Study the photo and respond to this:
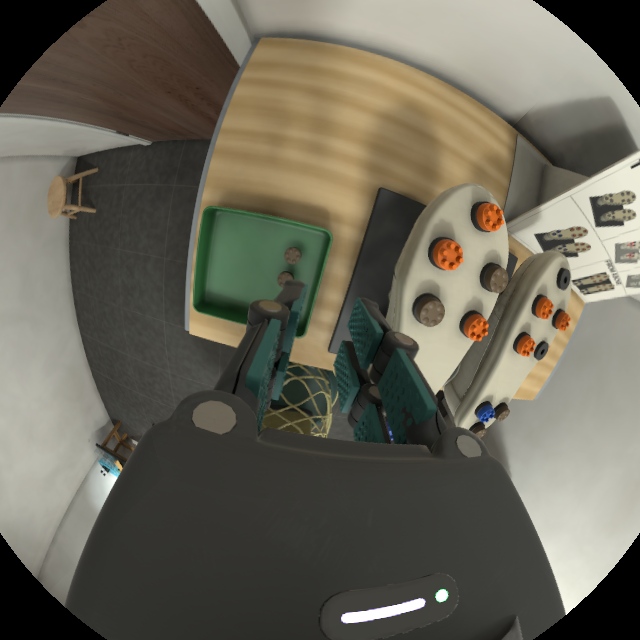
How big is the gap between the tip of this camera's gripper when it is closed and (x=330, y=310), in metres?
0.210

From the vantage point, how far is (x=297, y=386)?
1.095m

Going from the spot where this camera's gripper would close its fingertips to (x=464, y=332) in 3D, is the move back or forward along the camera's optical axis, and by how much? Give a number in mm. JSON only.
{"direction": "forward", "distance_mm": 47}

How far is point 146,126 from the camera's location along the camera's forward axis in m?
0.524

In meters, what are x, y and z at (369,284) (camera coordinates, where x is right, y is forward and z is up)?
(0.067, 0.307, 0.048)

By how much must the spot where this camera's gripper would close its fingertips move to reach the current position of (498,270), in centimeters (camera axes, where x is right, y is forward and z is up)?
(14.1, 1.5, 5.1)

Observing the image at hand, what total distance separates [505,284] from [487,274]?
0.77 inches

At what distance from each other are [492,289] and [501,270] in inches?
0.70

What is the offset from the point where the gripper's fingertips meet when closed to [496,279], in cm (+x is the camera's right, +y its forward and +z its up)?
(14.1, 1.8, 4.5)

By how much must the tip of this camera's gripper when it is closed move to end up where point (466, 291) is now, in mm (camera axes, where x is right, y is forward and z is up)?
(122, 38, 36)

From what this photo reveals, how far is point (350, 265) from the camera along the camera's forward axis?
309 millimetres

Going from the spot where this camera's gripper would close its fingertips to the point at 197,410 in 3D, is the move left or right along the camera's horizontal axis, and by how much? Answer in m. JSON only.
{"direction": "left", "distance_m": 0.023}

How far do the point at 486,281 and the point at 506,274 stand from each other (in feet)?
0.065

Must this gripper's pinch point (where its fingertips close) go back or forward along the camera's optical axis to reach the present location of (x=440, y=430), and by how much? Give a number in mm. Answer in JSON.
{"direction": "back", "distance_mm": 74}

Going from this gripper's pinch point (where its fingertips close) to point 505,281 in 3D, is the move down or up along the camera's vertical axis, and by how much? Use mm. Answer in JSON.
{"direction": "up", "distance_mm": 44}

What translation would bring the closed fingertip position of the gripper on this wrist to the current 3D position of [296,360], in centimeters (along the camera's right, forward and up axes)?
(-3.9, 24.4, -5.4)

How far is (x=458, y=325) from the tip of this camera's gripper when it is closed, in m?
0.132

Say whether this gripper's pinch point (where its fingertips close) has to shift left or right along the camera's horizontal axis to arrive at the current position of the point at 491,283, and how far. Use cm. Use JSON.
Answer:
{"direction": "right", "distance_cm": 13.6}

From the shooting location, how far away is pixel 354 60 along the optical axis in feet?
0.577

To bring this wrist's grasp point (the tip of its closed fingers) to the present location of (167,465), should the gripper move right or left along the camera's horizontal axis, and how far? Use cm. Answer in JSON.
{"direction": "left", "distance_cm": 2.2}
